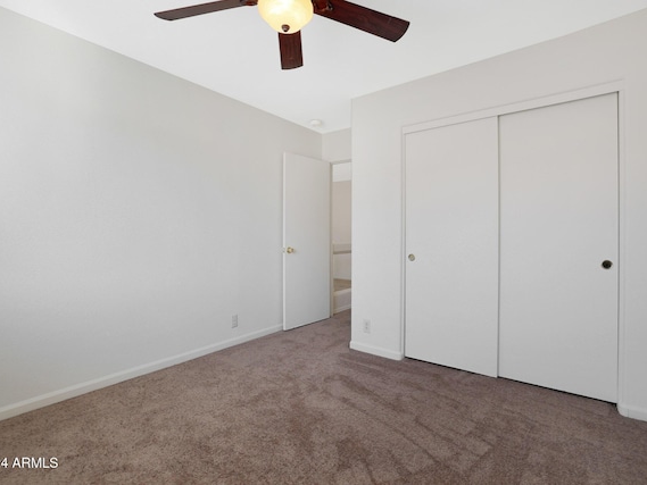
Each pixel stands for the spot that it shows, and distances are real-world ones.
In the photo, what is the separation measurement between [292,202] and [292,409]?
229 cm

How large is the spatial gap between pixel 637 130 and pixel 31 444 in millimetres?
3850

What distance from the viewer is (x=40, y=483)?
1.50 metres

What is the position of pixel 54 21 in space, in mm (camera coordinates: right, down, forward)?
(-1703, -1409, 2128)

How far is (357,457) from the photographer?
1.58 meters

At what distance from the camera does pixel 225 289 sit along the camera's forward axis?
10.5ft

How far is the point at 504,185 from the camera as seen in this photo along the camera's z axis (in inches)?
92.8

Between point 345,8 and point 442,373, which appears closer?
point 345,8

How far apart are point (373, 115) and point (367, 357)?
7.35ft

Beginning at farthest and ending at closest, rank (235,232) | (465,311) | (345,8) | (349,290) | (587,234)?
1. (349,290)
2. (235,232)
3. (465,311)
4. (587,234)
5. (345,8)

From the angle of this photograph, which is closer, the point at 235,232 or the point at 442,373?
the point at 442,373

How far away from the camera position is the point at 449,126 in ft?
8.41

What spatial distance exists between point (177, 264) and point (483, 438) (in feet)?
8.41

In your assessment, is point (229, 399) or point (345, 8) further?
point (229, 399)

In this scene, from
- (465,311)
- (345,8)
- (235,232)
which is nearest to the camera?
(345,8)

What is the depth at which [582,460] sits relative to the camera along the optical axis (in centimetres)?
150

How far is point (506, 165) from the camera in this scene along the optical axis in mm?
2349

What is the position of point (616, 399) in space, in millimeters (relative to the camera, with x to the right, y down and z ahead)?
(1873, 1000, 1938)

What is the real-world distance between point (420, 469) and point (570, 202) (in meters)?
1.91

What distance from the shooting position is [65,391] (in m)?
2.24

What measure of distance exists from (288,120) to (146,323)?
260 cm

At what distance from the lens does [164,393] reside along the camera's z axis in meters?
2.30

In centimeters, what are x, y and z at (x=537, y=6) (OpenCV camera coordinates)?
(126, -139, 181)
